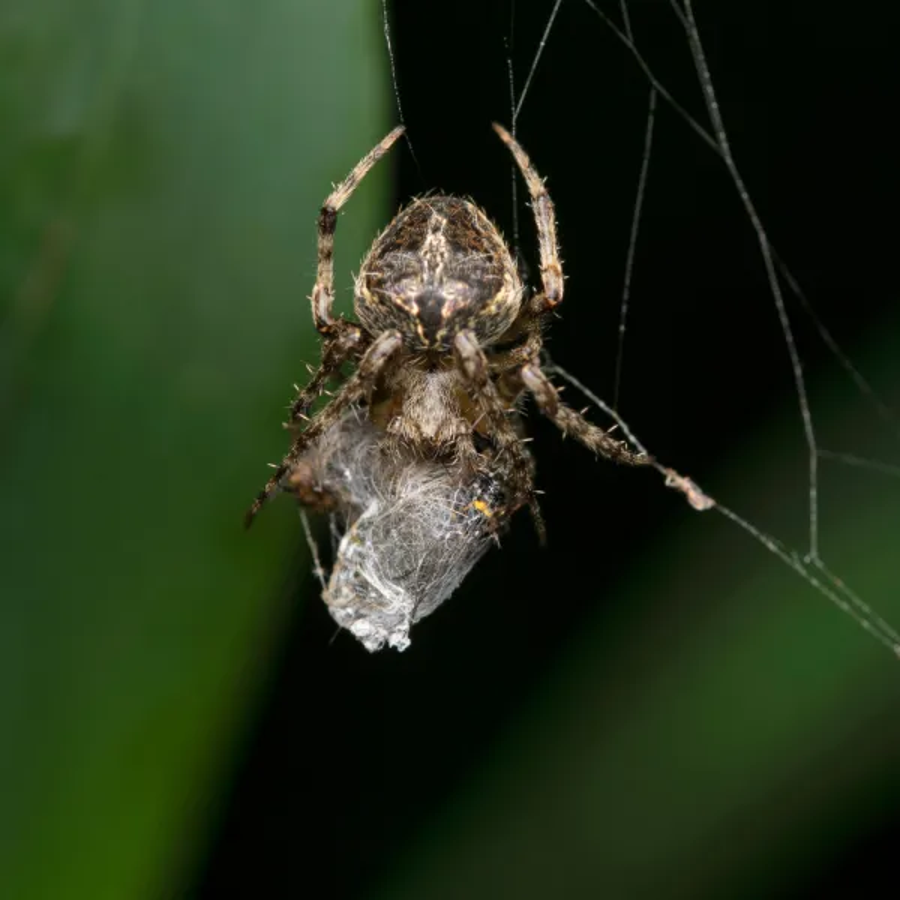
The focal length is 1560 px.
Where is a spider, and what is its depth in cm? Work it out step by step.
Position in the image: (438, 344)
Opposite edges: (402, 128), (498, 521)
Apparent size = sqrt((498 - 402)^2 + (521 - 128)^2) = 405 px
Actual size ≈ 1.7 cm
Distance = focal length * actual size / apparent size = 1560 * 1.7 / 405 = 6.5 cm
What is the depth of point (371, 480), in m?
0.07
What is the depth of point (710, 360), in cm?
8.5
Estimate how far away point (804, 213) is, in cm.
8.3
